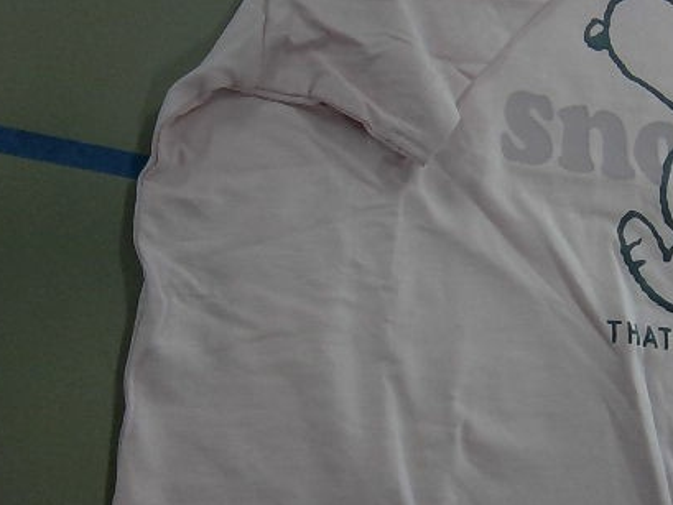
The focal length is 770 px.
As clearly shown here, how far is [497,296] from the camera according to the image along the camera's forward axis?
0.32 metres

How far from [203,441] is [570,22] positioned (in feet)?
0.81

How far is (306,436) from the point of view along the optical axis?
11.37 inches

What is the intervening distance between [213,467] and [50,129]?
0.14 meters

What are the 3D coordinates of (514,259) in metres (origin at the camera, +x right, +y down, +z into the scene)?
(0.076, 0.003, 0.322)

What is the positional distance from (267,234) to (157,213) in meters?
0.04

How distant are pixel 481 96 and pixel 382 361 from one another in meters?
0.13

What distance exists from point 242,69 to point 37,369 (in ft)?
0.45

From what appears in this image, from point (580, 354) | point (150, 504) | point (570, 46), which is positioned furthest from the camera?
point (570, 46)

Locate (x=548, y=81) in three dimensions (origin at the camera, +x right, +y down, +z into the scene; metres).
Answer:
(0.097, -0.078, 0.346)

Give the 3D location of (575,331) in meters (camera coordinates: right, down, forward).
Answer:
(0.103, 0.034, 0.322)

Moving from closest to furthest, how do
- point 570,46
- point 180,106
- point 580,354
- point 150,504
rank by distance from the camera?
point 150,504
point 180,106
point 580,354
point 570,46

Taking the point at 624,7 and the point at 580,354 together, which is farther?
the point at 624,7

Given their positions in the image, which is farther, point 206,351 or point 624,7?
point 624,7

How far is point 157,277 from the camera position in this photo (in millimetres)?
288

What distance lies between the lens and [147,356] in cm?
28.2

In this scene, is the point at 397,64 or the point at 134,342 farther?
the point at 397,64

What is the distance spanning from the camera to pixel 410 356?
0.30 m

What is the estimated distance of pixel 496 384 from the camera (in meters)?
0.31

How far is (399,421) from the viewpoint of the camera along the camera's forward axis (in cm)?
29.8

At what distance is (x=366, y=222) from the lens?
310 mm

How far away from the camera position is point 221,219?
0.974 feet

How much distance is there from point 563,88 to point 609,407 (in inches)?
5.73
